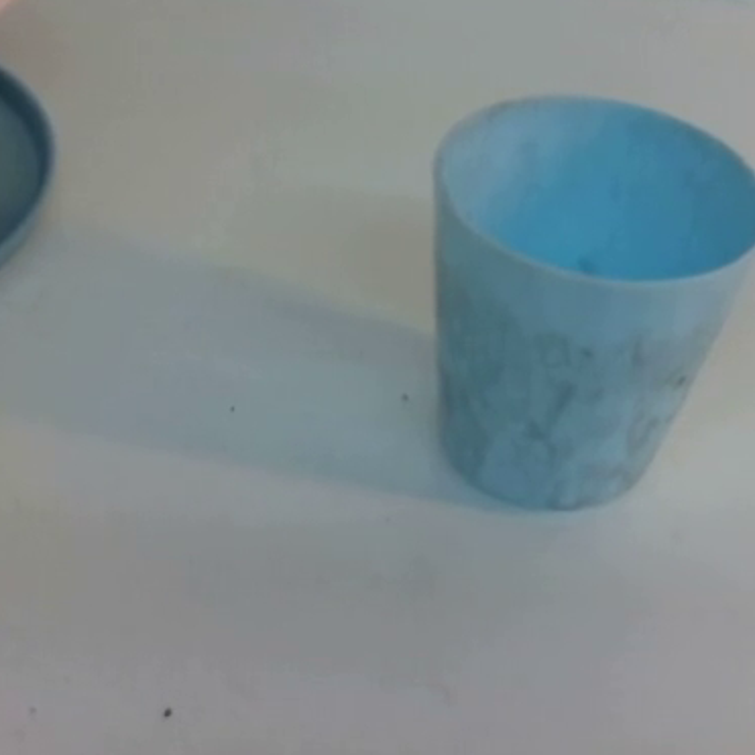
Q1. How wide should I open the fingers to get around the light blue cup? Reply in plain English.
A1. Probably around 6.8 cm.

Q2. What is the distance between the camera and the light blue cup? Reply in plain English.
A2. It's about 26.0 cm away.

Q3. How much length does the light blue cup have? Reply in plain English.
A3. My estimate is 10.4 cm.

